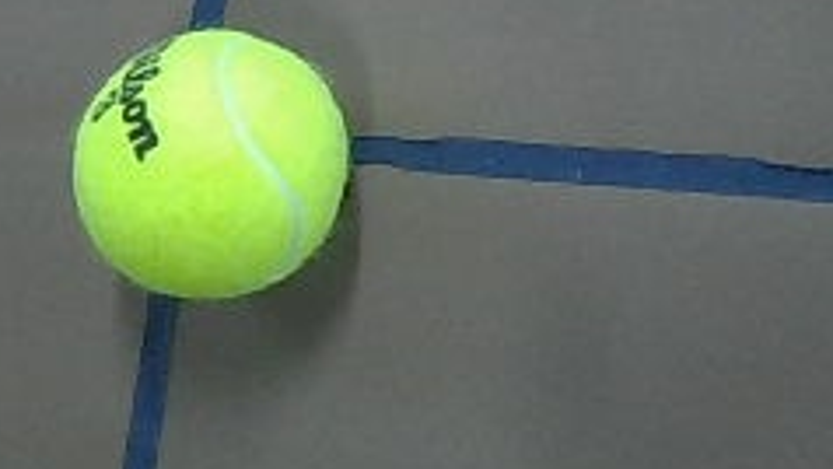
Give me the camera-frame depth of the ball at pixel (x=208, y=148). 38.7 cm
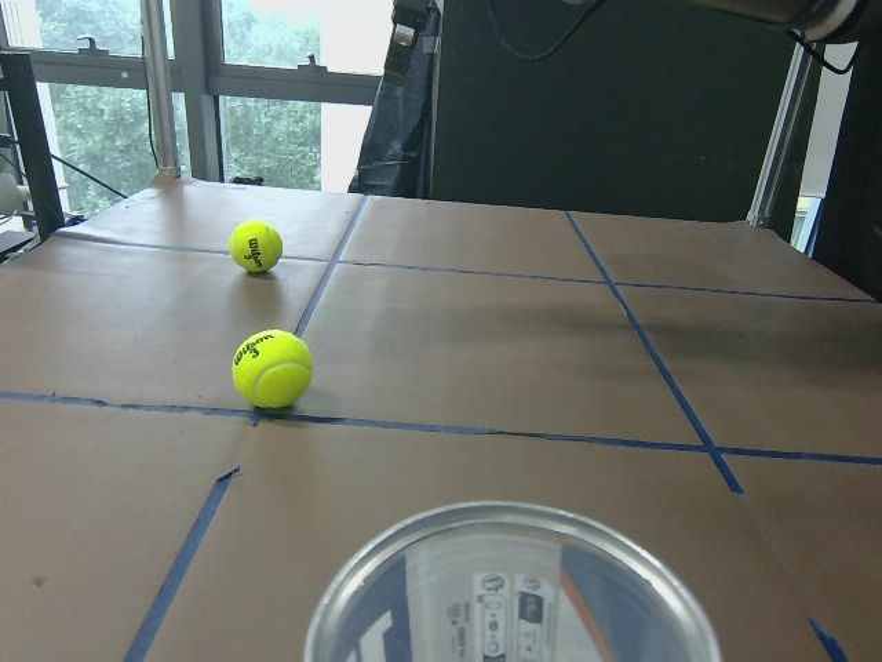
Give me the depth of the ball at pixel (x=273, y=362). 53.3 cm
